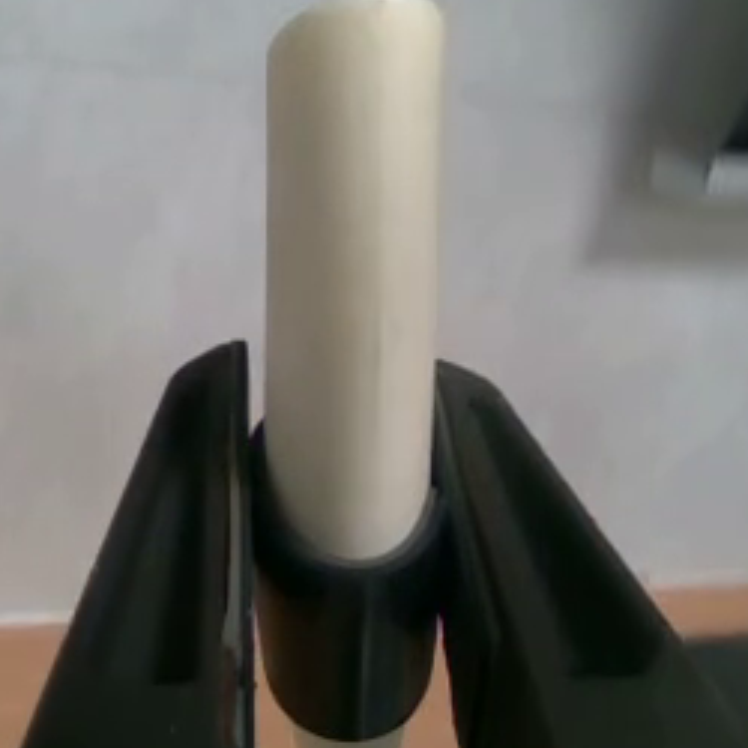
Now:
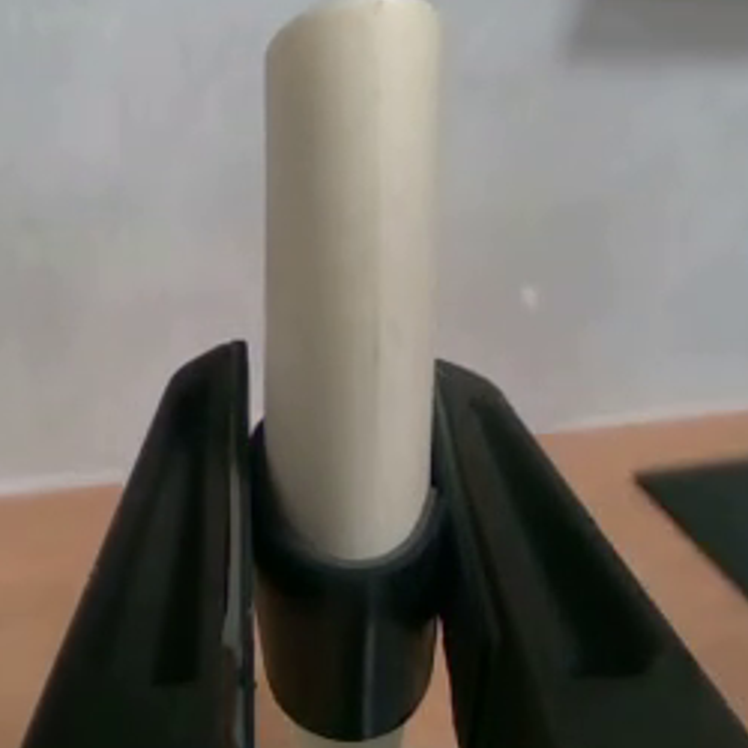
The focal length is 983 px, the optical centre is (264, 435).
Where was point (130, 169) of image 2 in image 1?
[181, 333]
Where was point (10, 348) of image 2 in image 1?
[51, 486]
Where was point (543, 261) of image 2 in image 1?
[552, 436]
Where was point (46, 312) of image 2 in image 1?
[89, 455]
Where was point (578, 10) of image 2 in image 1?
[597, 219]
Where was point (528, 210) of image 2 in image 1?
[541, 390]
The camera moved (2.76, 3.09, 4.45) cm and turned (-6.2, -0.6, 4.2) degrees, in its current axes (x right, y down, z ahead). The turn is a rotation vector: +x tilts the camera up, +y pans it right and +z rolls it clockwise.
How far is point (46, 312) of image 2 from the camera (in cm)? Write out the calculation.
Match in image 1: (89, 455)
Lens distortion: small
Corrected for the turn = (89, 455) rotated by (6.2, 0.6, -4.2) degrees = (97, 361)
Parallax in x = 97 − 46 = 51 px
Pixels from centre = 97 − 264 = -167 px
Depth = (focal length × move right − pixels from centre × move ahead) ÷ parallax = (983 × 2.76 − (-167) × 4.45) ÷ 51 = (2713.08 − (-743.15)) ÷ 51 = 3456.23 ÷ 51 = 67.8 cm
